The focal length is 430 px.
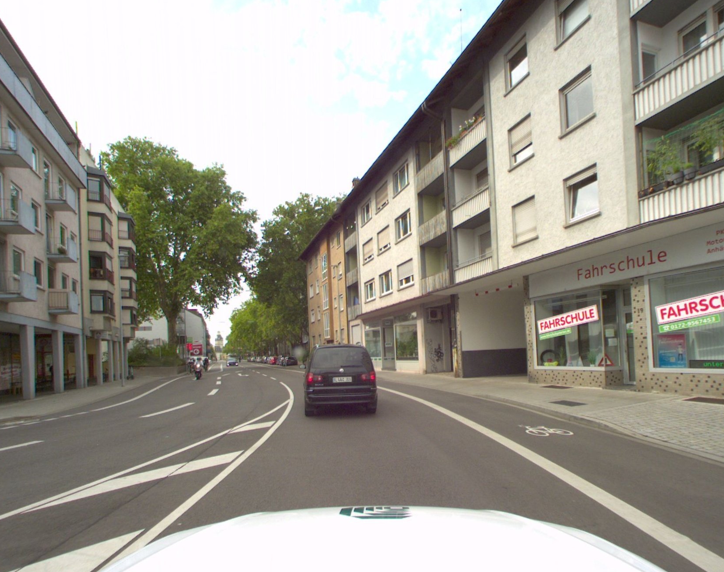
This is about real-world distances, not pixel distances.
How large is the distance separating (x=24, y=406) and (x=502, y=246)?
2038cm

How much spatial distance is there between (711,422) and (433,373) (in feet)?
50.4

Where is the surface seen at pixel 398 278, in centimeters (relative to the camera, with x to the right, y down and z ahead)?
(225, -34, 2602)

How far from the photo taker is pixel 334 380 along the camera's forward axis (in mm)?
9213

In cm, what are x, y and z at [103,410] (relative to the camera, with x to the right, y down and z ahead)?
(-906, 434, 1467)

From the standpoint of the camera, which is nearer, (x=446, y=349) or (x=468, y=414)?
(x=468, y=414)

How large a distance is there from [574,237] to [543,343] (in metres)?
3.70

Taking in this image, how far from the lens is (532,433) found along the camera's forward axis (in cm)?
721

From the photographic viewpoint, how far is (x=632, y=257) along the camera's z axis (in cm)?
1120

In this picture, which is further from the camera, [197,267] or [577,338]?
[197,267]

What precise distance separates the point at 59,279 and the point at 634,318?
27.2m

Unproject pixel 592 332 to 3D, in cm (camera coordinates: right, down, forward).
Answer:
(729, 148, 1323)

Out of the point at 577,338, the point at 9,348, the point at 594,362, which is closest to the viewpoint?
the point at 594,362

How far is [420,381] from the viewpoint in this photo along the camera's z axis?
19117 mm

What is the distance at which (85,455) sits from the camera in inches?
266

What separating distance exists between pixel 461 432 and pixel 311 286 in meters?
41.9

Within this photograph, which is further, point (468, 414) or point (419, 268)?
point (419, 268)

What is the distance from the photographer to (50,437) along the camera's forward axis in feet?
29.5

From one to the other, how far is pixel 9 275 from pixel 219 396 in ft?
33.4

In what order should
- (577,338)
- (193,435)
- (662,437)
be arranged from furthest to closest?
(577,338) → (193,435) → (662,437)

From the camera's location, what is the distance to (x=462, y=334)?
62.3 feet

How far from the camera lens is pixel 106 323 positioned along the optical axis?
3008 cm

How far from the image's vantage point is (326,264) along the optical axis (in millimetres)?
41571
